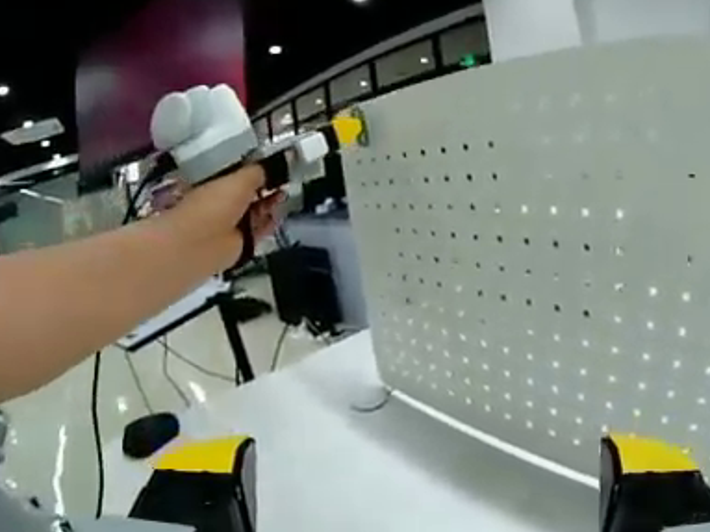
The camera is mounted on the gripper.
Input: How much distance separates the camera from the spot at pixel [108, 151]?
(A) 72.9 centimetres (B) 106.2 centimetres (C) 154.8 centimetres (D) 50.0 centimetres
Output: A
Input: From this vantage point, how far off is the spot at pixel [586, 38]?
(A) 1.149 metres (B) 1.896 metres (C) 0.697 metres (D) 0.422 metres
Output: B
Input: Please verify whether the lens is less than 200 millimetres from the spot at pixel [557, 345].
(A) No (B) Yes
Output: A
